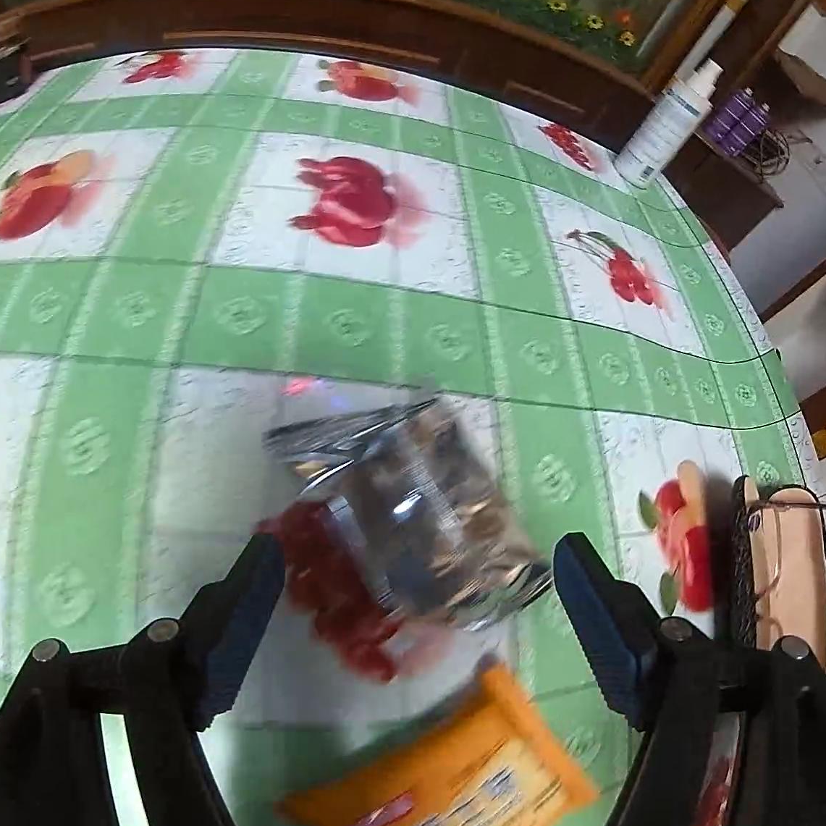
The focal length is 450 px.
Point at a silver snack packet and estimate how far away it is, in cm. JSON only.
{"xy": [429, 528], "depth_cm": 14.1}
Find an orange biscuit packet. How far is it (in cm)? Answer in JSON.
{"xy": [457, 800], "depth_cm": 10.9}
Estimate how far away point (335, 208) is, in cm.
22.8
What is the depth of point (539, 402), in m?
0.214
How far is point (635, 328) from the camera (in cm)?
26.7
